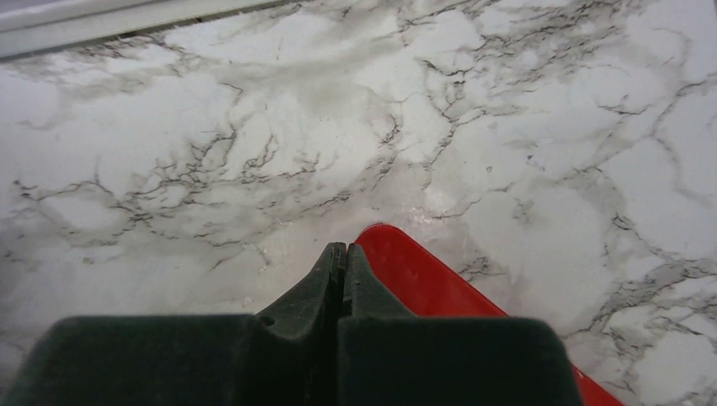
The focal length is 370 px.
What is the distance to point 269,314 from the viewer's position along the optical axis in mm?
79

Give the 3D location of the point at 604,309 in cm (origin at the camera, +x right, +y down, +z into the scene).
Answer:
(15.0, 6.5, 22.4)

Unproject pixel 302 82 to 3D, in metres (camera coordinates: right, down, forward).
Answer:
(-0.037, -0.078, 0.233)

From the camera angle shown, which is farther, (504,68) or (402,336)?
(504,68)

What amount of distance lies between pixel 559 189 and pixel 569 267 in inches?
1.91

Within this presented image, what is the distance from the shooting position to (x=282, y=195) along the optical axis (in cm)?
23.1

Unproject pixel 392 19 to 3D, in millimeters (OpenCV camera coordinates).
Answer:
(21, -118, 233)

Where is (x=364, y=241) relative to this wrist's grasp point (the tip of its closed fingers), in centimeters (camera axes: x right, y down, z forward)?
(0.8, 0.3, 6.8)

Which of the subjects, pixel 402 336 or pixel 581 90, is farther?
pixel 581 90

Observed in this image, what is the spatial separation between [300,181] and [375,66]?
0.09 m

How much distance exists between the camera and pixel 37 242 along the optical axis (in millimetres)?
235

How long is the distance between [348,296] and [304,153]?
0.15m

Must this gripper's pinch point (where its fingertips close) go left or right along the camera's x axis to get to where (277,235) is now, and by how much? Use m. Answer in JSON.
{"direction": "left", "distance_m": 0.047}

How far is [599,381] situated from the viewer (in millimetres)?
223

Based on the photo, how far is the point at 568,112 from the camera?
0.23 meters

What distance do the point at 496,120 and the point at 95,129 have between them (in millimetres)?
257

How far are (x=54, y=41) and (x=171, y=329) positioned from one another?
300mm

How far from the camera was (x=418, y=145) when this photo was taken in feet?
0.76

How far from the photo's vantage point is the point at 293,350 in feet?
0.14

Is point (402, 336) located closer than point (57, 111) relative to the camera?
Yes

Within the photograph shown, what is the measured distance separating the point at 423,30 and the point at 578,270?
17.9 centimetres

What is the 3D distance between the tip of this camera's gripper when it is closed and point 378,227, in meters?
0.07

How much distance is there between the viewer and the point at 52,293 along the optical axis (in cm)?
23.3

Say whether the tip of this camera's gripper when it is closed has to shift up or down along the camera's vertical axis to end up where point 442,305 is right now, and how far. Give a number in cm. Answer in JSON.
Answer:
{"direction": "down", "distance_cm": 3.8}

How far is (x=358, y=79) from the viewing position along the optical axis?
0.23 metres
